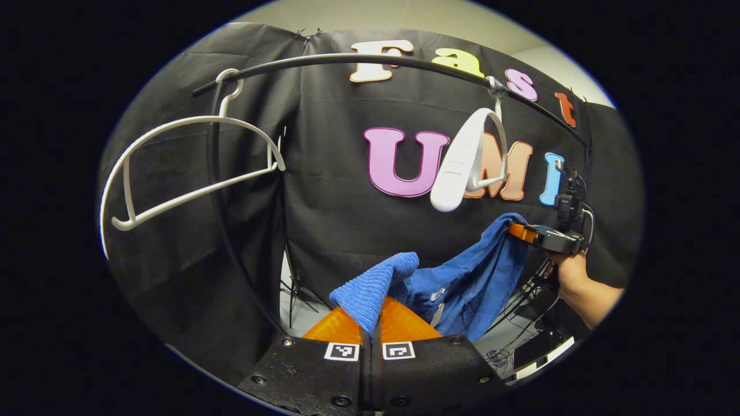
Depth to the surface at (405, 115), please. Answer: About 56.5cm.
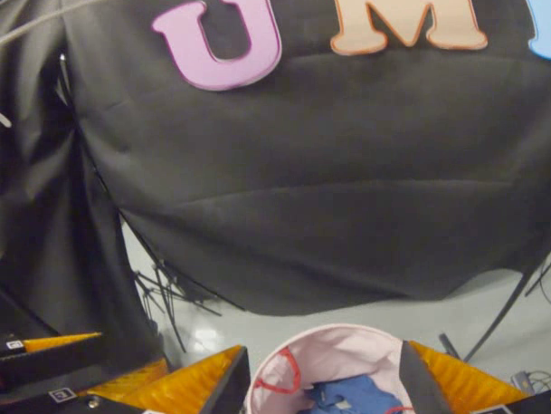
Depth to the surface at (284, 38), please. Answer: About 50.5cm.
